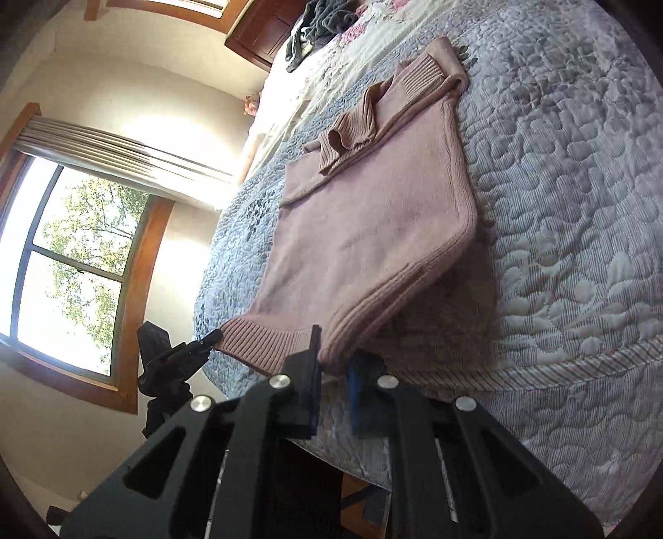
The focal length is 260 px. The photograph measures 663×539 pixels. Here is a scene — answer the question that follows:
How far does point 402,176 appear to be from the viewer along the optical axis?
289 millimetres

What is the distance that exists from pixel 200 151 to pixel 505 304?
201.6cm

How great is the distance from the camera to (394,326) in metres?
0.253

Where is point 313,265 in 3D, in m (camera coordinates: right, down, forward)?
(-0.029, -0.011, 0.407)

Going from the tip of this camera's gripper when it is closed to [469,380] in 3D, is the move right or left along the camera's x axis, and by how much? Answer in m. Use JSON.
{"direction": "right", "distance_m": 0.113}

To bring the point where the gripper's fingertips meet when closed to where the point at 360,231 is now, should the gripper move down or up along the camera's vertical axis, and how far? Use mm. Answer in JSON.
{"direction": "up", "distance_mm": 90}

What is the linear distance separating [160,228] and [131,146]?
0.664 metres

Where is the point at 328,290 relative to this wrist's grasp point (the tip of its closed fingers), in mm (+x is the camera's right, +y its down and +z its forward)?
(-5, -12, 221)

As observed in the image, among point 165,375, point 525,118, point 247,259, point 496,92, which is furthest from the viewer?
point 247,259

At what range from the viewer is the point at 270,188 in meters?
0.730

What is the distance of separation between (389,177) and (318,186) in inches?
8.57

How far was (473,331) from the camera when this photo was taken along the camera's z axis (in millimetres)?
186

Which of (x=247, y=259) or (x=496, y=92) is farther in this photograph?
(x=247, y=259)

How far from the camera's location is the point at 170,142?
140.2 centimetres

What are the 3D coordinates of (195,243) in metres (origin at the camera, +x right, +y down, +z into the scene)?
(-0.928, -0.196, 1.547)

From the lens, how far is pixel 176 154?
55.84 inches

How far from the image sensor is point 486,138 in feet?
0.642

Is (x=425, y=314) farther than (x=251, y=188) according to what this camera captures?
No

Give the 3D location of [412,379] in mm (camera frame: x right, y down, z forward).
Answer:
(77, 102, 219)

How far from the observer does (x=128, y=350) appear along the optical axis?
1165mm

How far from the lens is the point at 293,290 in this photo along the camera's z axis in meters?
0.434

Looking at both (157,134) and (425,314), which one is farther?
(157,134)

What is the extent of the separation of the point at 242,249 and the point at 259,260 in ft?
0.565

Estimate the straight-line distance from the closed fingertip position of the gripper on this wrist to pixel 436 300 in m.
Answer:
0.135

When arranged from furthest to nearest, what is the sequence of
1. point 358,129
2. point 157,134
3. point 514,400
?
point 157,134 > point 358,129 > point 514,400

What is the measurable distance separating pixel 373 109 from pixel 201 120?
1945mm

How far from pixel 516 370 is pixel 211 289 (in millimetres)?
937
